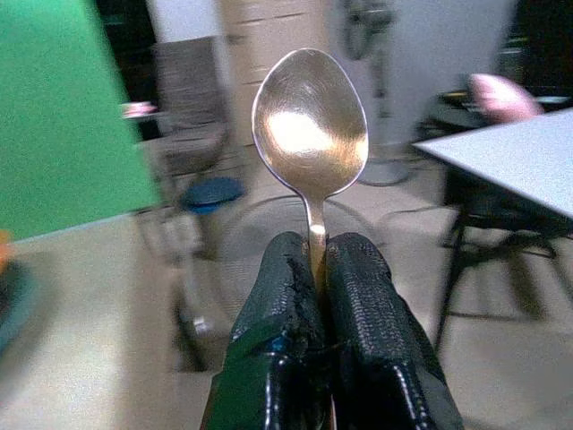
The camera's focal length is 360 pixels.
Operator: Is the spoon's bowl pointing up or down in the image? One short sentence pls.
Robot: The spoon's bowl is pointing up.
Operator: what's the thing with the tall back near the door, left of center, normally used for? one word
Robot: Sitting
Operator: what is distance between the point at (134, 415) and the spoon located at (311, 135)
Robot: 304mm.
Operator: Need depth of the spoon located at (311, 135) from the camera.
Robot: 121mm.
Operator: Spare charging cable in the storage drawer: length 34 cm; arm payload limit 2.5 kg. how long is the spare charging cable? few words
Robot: 34 cm
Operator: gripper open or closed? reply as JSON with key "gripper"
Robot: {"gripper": "closed"}
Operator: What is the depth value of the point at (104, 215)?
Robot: 501mm.
